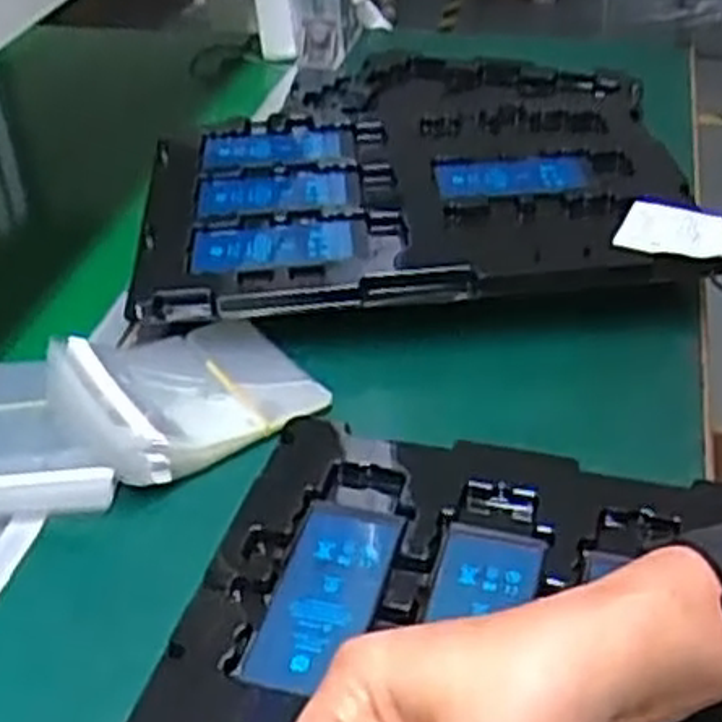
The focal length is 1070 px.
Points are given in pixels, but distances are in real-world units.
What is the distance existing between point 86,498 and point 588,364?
26.6 centimetres

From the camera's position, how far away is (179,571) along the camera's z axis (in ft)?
1.537

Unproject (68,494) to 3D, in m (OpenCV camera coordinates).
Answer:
(-0.133, 0.061, 0.495)

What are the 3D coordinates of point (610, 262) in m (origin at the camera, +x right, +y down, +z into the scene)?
(0.137, -0.054, 0.577)

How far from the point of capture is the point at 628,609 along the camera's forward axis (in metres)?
0.327

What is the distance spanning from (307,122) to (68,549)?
1.213 ft

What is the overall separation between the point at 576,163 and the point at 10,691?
0.455 m

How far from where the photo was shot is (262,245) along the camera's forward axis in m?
0.613

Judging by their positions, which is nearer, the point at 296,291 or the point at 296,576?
the point at 296,576

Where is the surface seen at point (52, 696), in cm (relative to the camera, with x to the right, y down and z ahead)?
(-11.8, 12.8, 41.7)

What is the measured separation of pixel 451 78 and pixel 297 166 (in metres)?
0.203

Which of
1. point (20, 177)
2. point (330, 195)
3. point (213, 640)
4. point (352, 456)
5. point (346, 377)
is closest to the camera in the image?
point (213, 640)

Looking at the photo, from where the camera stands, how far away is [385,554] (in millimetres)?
459

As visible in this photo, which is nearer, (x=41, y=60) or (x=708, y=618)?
(x=708, y=618)

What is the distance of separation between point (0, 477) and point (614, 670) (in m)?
0.304

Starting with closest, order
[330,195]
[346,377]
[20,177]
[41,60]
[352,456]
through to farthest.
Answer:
[352,456]
[346,377]
[330,195]
[41,60]
[20,177]

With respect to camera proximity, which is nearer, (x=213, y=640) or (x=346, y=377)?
(x=213, y=640)

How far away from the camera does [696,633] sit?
0.327 metres

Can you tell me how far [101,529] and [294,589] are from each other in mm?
100

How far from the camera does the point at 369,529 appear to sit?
469 mm

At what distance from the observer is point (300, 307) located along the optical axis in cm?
57.7

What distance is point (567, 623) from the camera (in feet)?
1.075

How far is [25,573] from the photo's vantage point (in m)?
0.468
